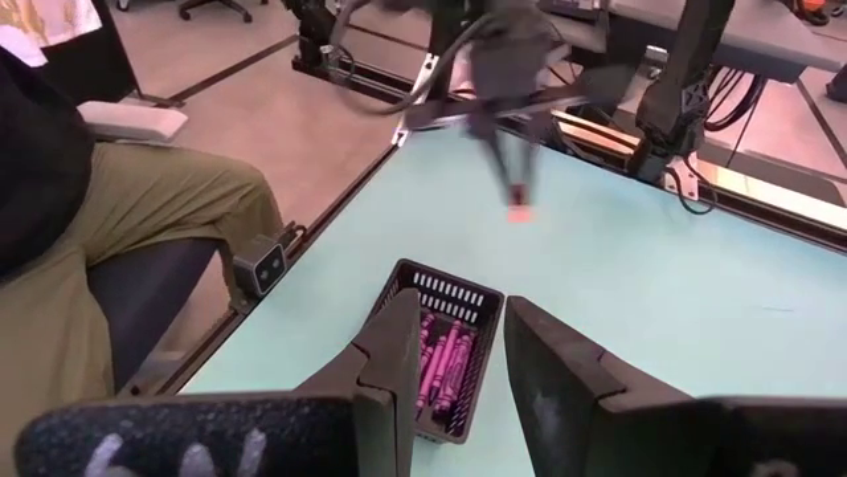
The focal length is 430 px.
Give the along-axis distance from the fingertip plane to the black slotted bin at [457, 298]. Use metres.
Answer: About 0.299m.
